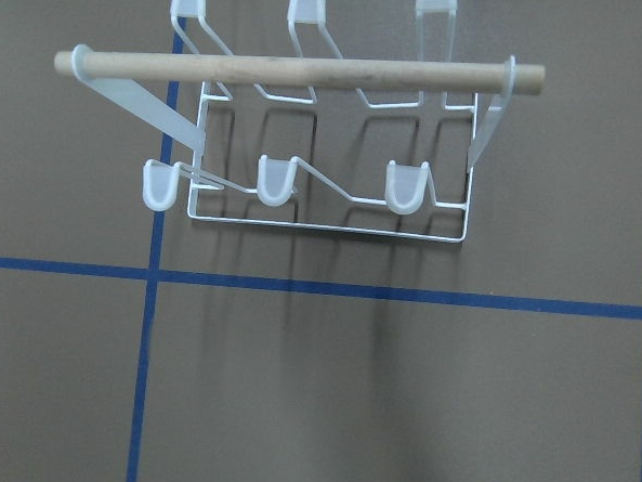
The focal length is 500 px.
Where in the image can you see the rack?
(322, 191)

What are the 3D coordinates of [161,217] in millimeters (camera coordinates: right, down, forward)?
(-139, -21, 437)

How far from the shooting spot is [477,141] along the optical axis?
33.6 centimetres

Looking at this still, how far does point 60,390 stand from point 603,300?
454mm

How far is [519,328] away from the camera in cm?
38.2

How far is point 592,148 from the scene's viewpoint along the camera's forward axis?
38.4 cm

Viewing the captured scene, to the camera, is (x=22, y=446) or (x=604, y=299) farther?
(x=22, y=446)

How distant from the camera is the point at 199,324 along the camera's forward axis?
1.391 feet

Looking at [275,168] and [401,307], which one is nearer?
[275,168]

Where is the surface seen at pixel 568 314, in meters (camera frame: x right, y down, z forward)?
(0.187, 0.056, 0.377)

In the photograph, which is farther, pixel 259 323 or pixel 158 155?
pixel 158 155

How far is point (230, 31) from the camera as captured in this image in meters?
0.440

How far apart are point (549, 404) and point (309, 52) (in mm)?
340

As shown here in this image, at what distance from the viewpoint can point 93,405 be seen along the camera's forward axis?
1.424 ft

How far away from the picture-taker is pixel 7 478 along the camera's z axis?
1.449ft

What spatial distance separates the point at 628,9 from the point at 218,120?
340 mm

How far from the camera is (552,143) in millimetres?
389

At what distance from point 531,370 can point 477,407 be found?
0.160 feet
